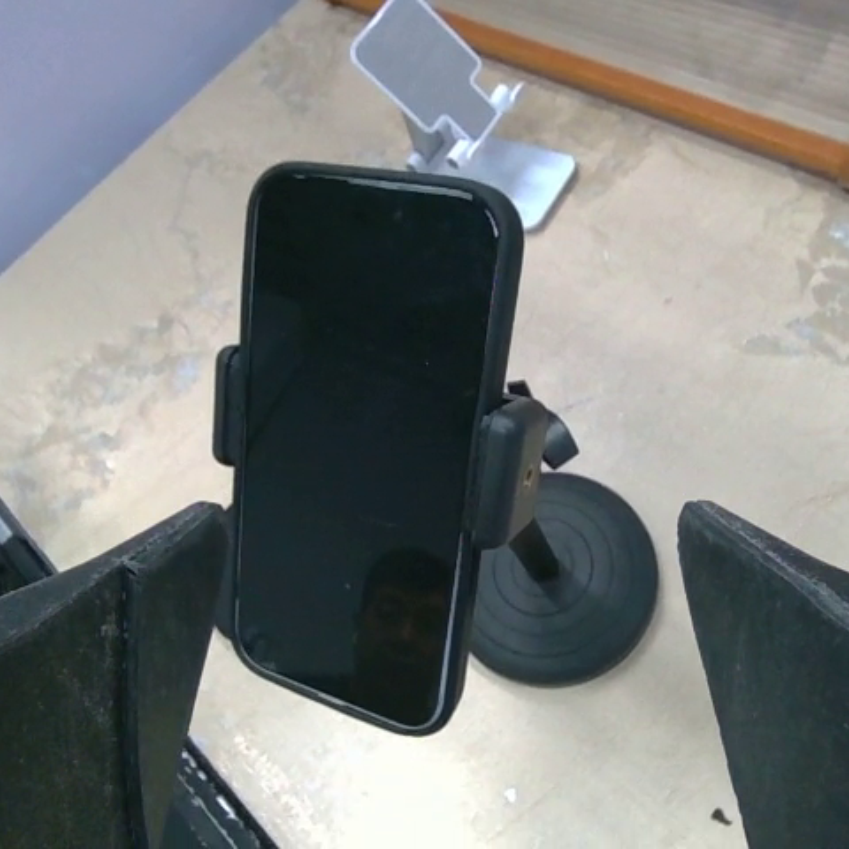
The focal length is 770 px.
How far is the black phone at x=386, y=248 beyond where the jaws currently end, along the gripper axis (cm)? Looks like 7.2 cm.
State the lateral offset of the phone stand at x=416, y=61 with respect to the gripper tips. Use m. 0.025 m left.
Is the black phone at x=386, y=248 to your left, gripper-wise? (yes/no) yes
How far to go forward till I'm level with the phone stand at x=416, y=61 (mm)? Something like 387 mm.
